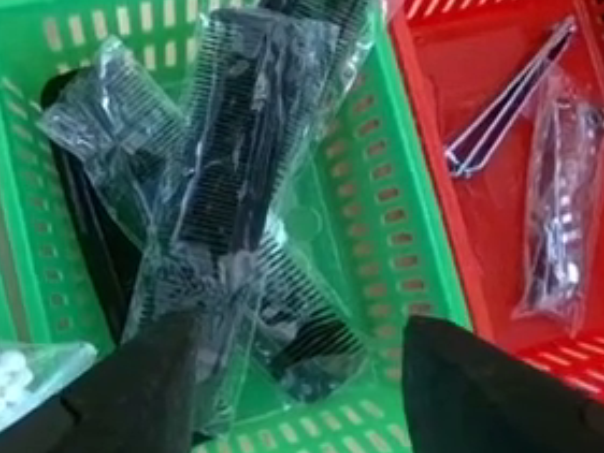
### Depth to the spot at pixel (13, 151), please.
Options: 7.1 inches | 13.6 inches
7.1 inches

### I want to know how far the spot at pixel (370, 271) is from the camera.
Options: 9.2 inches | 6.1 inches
9.2 inches

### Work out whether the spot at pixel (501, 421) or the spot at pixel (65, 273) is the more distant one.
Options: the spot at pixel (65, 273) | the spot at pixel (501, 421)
the spot at pixel (65, 273)

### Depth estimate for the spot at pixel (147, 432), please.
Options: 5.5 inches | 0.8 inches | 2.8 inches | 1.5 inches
2.8 inches

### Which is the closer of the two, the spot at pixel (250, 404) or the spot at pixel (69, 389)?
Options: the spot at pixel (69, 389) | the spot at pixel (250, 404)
the spot at pixel (69, 389)

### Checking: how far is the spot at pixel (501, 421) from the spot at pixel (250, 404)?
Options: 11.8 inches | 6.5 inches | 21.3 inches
6.5 inches

